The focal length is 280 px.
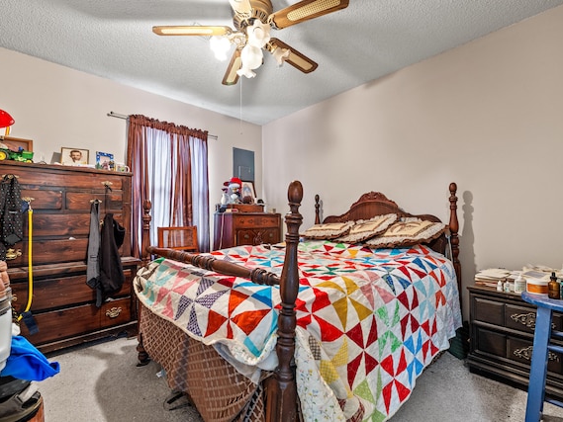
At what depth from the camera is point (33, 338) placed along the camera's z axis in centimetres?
215

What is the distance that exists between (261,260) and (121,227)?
1510 millimetres

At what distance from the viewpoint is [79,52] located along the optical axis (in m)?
2.60

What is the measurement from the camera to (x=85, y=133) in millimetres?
2956

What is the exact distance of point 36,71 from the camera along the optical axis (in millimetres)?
2659

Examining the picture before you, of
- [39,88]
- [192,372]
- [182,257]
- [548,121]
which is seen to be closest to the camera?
[192,372]

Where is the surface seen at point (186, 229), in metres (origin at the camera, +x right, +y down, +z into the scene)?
(-1.24, 0.24, 3.63)

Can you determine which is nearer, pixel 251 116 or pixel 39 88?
pixel 39 88

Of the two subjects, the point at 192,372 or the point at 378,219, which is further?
the point at 378,219

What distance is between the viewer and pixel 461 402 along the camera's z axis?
1.80 m

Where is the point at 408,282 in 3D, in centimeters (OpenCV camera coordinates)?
(79, 44, 181)

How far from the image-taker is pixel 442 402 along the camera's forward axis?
5.85ft

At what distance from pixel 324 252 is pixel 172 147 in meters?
2.34

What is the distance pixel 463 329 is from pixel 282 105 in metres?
3.24

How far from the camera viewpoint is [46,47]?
98.8 inches

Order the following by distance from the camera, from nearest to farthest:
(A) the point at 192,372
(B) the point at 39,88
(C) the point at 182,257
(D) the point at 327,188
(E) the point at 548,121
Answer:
(A) the point at 192,372
(C) the point at 182,257
(E) the point at 548,121
(B) the point at 39,88
(D) the point at 327,188

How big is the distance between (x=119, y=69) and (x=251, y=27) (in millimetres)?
1931

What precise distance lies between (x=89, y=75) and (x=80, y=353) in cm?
279

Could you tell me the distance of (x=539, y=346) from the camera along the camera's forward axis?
1541 millimetres

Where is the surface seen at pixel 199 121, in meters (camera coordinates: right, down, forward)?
(-1.16, -1.26, 3.92)

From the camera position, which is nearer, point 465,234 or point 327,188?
point 465,234

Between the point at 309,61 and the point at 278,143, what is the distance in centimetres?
228

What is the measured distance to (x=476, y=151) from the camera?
2617 mm
